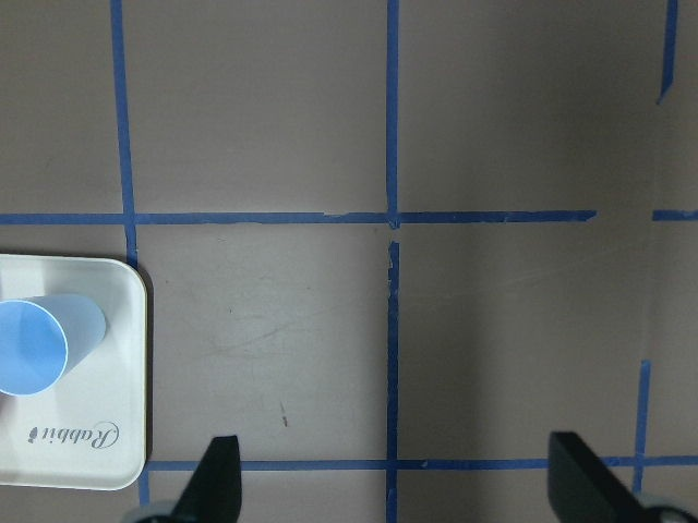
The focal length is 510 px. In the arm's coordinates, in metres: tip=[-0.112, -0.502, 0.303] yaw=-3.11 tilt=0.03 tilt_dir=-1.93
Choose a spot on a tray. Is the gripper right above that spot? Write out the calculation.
Tray: at (76, 435)
Spot straight below the gripper: (363, 298)
Error right in the picture ≈ -0.278 m
Error up in the picture ≈ -0.126 m
Picture right, in the arm's axes = (cos(yaw), sin(yaw)) = (cos(-3.11), sin(-3.11)) = (-1.000, -0.032)
Picture up, in the arm's axes = (-sin(yaw), cos(yaw)) = (0.032, -1.000)
Move = error right × picture right + error up × picture up = -0.278 × (-1.000, -0.032) + (-0.126) × (0.032, -1.000) = (0.274, 0.135) m
New position = tip + move = (-0.112, -0.502) + (0.274, 0.135) = (0.162, -0.367) m
Distance to move = √(0.274² + 0.135²) = 0.305 m
Lined up (within 0.02 m)? 0.305 ≥ 0.02, so no
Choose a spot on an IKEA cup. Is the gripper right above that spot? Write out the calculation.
IKEA cup: at (55, 348)
Spot straight below the gripper: (363, 298)
Error right in the picture ≈ -0.280 m
Error up in the picture ≈ -0.036 m
Picture right, in the arm's axes = (cos(yaw), sin(yaw)) = (cos(-3.11), sin(-3.11)) = (-1.000, -0.032)
Picture up, in the arm's axes = (-sin(yaw), cos(yaw)) = (0.032, -1.000)
Move = error right × picture right + error up × picture up = -0.280 × (-1.000, -0.032) + (-0.036) × (0.032, -1.000) = (0.279, 0.045) m
New position = tip + move = (-0.112, -0.502) + (0.279, 0.045) = (0.167, -0.457) m
Distance to move = √(0.279² + 0.045²) = 0.283 m
Lined up (within 0.02 m)? 0.283 ≥ 0.02, so no
